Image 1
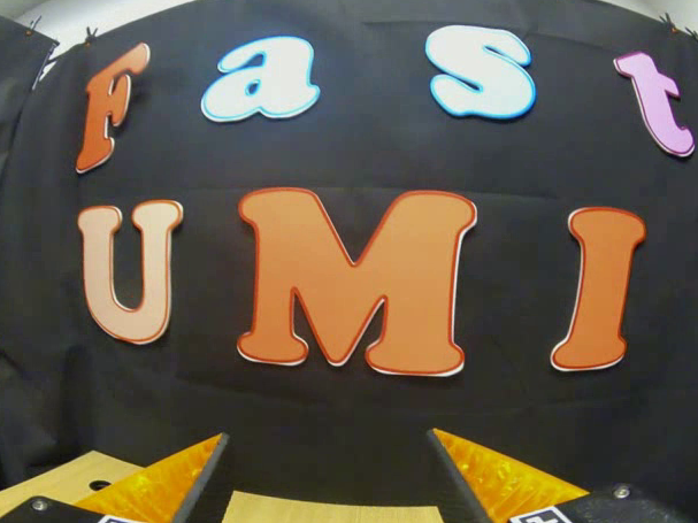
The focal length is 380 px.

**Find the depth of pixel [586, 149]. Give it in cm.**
50.9

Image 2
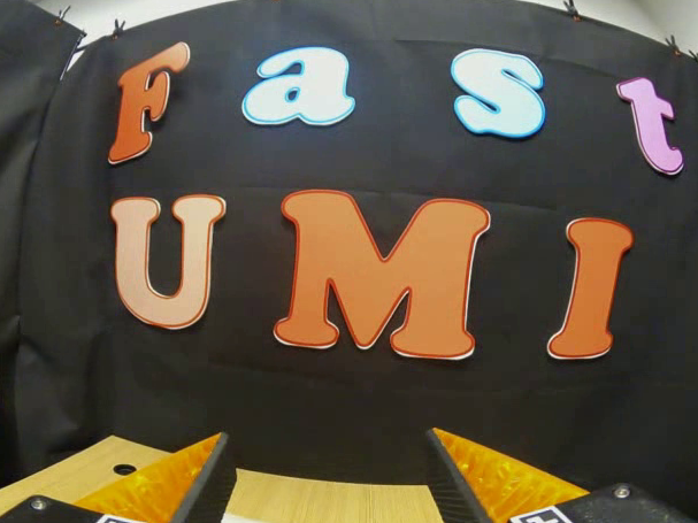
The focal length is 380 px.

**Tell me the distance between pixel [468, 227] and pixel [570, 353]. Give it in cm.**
34.4

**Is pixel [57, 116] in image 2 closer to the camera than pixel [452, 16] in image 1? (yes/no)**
No.

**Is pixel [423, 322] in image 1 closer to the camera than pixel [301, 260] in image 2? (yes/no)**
Yes.

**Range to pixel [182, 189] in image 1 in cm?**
59.5

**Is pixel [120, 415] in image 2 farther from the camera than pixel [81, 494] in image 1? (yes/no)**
Yes.

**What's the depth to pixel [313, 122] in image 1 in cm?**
57.2

